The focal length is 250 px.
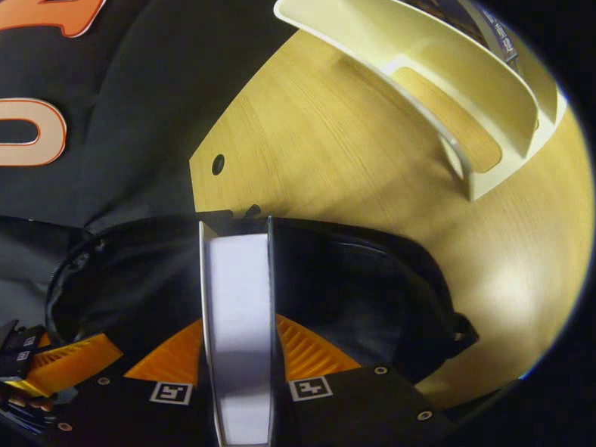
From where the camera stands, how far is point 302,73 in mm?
378

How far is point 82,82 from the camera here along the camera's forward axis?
0.799ft

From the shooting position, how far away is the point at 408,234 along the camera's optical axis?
26.3 centimetres

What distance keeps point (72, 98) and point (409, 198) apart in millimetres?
623

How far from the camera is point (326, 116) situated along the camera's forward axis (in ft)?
1.14

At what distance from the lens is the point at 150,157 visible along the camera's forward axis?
57.8 centimetres

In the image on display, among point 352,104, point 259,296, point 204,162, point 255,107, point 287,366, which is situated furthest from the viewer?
point 204,162

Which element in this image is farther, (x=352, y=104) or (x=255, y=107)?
(x=255, y=107)

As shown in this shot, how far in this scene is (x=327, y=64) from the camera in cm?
33.8

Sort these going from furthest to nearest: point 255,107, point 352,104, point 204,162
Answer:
point 204,162 > point 255,107 > point 352,104

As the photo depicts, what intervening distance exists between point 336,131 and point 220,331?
0.33m

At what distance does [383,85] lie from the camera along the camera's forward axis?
0.907 feet

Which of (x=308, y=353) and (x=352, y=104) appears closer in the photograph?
(x=308, y=353)

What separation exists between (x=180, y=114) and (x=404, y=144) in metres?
0.51

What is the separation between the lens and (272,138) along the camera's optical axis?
429mm

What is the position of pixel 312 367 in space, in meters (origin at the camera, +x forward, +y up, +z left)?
(0.088, -0.070, -0.011)

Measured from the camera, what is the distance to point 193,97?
0.46 meters

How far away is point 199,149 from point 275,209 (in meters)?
0.40

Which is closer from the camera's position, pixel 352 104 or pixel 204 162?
pixel 352 104

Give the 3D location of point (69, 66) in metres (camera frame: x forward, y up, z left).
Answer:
(0.191, 0.335, 0.378)

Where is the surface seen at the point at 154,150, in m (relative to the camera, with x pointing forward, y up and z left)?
(0.559, 0.238, 0.389)

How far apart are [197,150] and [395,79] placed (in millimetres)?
596

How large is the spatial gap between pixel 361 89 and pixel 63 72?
20.83 inches
